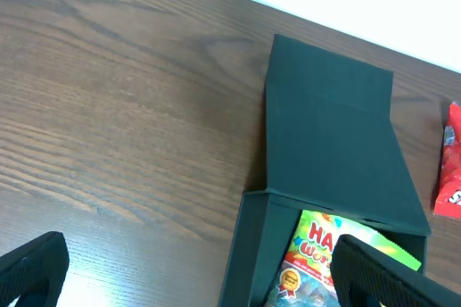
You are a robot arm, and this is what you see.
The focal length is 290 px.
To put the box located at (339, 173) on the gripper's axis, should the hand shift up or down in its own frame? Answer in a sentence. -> It's down.
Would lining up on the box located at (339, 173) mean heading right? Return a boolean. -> true
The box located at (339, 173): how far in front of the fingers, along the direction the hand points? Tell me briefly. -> Close to 22.8 centimetres.
